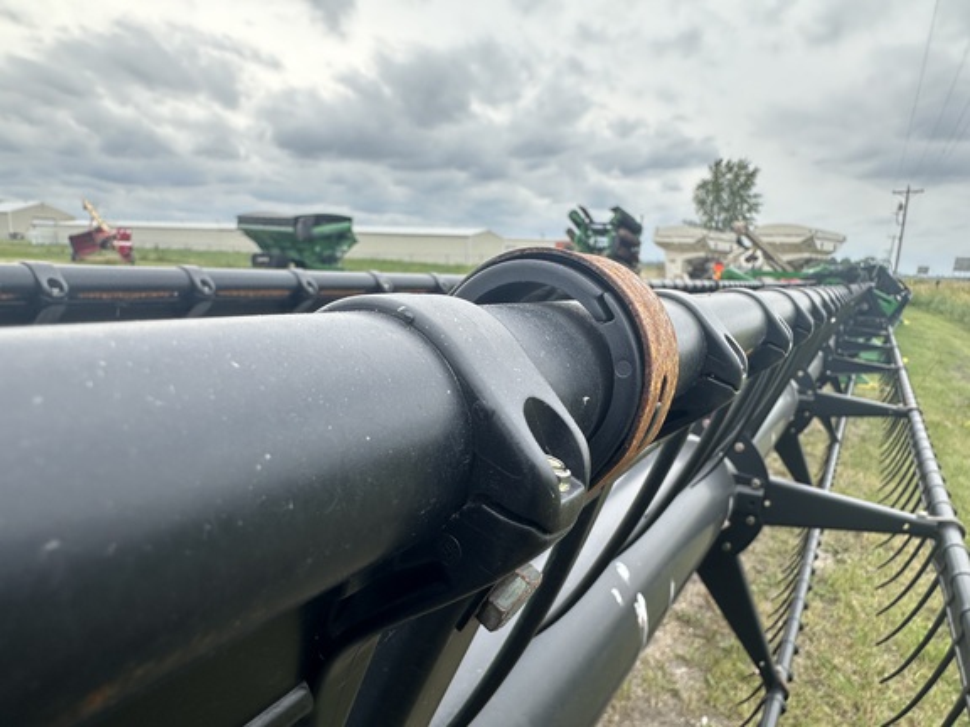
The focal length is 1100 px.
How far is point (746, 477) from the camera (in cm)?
158.5
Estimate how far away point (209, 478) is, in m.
0.478
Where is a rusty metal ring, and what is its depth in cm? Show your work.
Position in the image: (632, 312)
Edge pixels: (527, 249), (666, 414)
Span in the image = √((666 − 527)² + (414 − 249)²) = 216 px
Physical span ≈ 12.5 cm
Distance = focal length × physical span / span in the image = 1100 × 12.5 / 216 = 63.7 cm
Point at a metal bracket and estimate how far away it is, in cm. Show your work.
Position in the image: (839, 512)
Edge pixels: (763, 500), (950, 524)
Span in the image = √((950 − 763)² + (524 − 500)²) = 189 px
Physical span ≈ 26.5 cm
Distance = focal length × physical span / span in the image = 1100 × 26.5 / 189 = 154.2 cm
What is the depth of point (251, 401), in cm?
49.5
